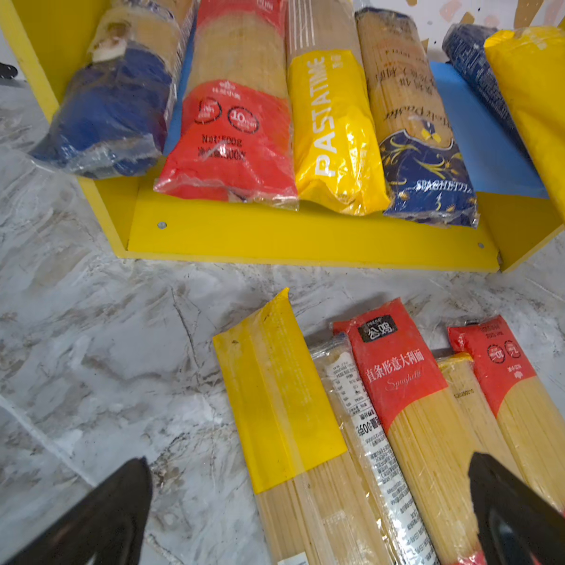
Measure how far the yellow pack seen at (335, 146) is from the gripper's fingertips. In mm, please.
about 197 mm
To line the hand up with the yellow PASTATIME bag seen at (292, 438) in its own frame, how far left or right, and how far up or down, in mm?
left by 15 mm, down by 129 mm
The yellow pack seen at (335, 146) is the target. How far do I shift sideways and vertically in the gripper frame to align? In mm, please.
right by 19 mm, up by 77 mm
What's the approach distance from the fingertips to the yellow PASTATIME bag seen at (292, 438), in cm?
about 12.7 cm
